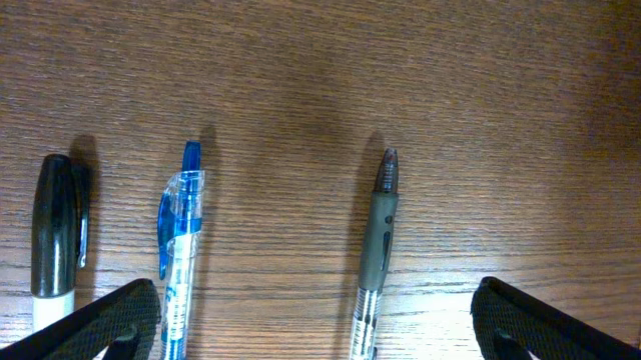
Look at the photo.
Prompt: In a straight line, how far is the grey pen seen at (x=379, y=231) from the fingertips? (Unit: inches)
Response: Roughly 1.6 inches.

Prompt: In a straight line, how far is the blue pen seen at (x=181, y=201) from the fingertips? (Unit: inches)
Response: Roughly 2.4 inches.

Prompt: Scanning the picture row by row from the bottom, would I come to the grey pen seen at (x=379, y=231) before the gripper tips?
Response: No.

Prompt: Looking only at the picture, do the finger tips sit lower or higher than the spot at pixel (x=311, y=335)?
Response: Higher.

